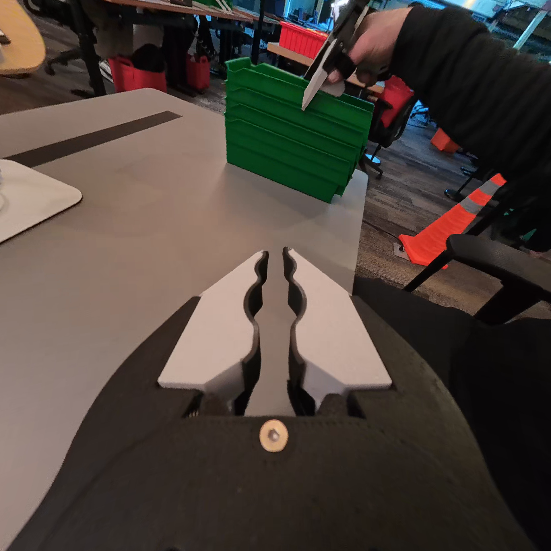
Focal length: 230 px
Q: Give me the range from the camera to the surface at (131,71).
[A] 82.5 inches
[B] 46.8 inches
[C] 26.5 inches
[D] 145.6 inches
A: [A]
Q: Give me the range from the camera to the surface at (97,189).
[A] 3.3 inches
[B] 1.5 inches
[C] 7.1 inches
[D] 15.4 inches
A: [D]
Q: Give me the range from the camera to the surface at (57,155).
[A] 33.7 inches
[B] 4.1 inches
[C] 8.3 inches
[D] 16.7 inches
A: [D]
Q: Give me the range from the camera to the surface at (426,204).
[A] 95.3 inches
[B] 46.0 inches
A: [A]
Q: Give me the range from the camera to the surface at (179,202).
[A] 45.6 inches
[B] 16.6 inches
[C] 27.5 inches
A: [B]
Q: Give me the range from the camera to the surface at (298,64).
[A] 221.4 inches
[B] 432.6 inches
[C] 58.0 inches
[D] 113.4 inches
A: [C]
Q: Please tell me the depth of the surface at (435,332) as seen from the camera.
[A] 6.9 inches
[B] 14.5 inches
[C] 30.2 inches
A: [B]
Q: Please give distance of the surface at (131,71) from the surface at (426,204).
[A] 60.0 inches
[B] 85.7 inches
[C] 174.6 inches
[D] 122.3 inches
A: [D]
